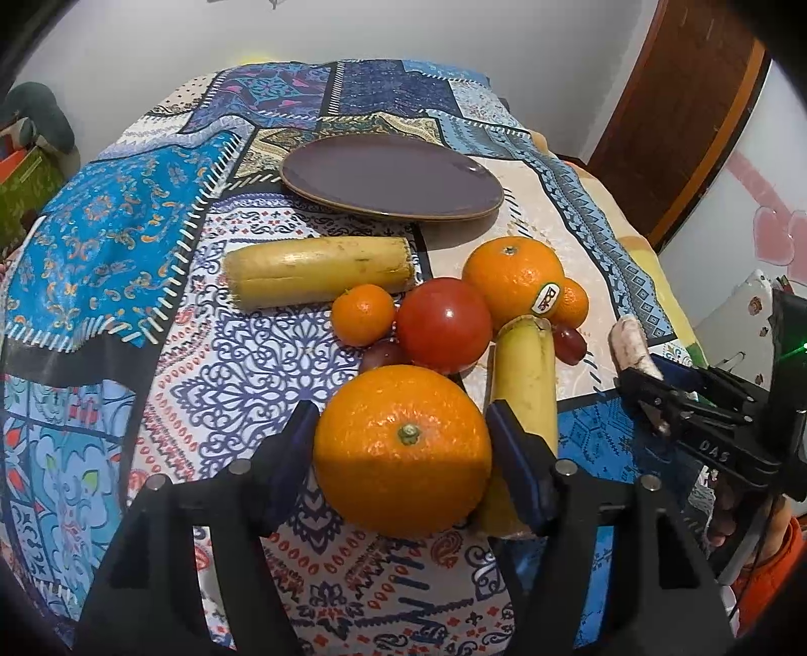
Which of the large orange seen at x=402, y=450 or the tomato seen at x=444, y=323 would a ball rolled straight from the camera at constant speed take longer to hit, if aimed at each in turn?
the tomato
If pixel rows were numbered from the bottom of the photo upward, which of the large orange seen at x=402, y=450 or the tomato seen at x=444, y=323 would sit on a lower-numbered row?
the large orange
